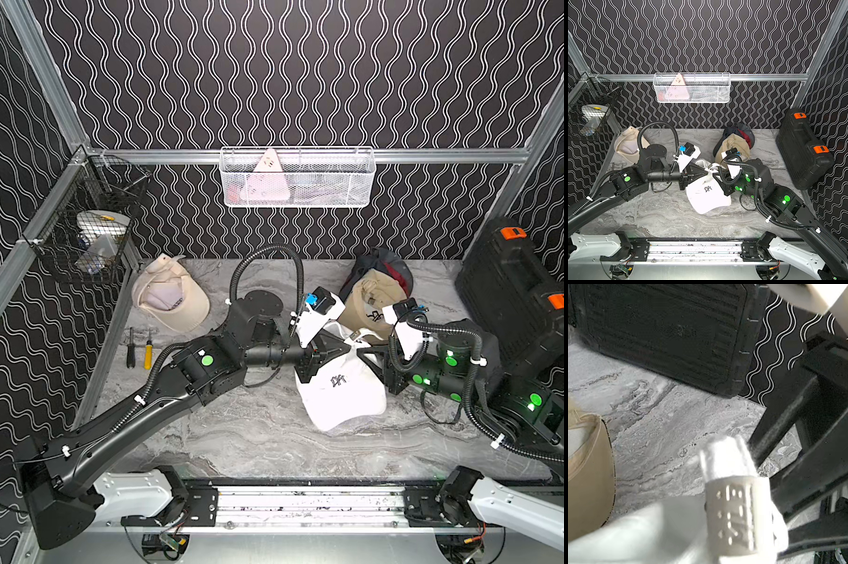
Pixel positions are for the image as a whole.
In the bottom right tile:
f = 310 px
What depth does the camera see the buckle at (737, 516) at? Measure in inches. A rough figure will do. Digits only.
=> 3
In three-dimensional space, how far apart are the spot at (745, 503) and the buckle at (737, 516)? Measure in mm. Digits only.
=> 4
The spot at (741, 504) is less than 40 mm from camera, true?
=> No
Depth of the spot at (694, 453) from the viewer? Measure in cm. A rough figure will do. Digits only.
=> 57
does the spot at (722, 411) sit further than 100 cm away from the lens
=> No
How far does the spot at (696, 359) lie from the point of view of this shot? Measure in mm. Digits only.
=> 630
